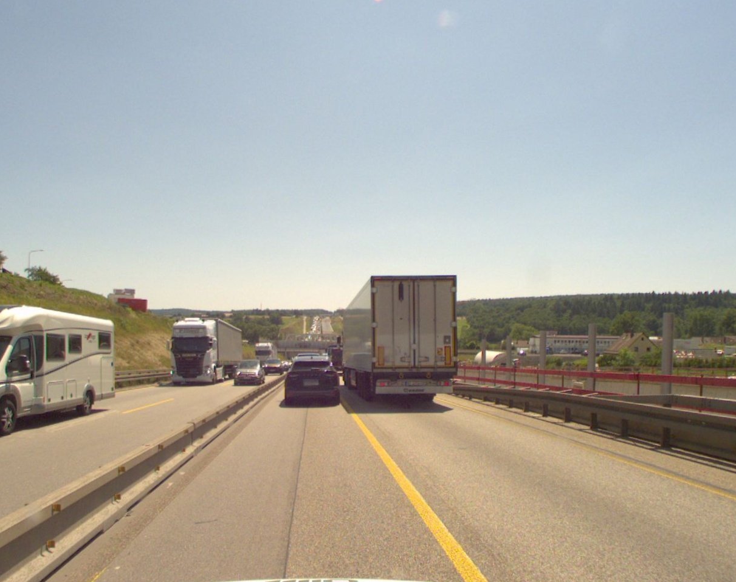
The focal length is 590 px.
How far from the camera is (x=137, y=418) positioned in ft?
46.1

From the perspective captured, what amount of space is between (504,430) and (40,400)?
10252 mm

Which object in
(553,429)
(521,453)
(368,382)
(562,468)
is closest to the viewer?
(562,468)

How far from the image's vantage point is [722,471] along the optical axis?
799cm

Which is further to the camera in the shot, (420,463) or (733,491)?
(420,463)

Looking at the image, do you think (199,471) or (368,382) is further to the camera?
(368,382)

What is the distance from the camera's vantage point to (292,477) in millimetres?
7088

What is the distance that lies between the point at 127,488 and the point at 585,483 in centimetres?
525

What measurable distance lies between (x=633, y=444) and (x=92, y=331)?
521 inches

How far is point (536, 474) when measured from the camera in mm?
7673

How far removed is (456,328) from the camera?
1794 centimetres

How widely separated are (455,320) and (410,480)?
11177mm

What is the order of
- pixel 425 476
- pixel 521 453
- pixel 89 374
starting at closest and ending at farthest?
1. pixel 425 476
2. pixel 521 453
3. pixel 89 374

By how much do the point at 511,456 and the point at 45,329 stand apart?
10.5 m

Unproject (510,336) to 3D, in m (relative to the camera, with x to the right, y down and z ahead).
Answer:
(7.80, 2.65, 34.23)

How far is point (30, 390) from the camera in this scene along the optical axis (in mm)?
12011

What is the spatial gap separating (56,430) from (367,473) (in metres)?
7.88

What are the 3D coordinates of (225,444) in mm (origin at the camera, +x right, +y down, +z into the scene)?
(-2485, 2629, 9777)

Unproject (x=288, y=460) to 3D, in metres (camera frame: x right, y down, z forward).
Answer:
(-1.21, 2.50, 8.51)

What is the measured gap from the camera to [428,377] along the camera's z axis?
18.9m

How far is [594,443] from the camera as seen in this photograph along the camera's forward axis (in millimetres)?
10404

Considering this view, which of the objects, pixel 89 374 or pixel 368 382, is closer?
pixel 89 374

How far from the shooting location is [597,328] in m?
24.3
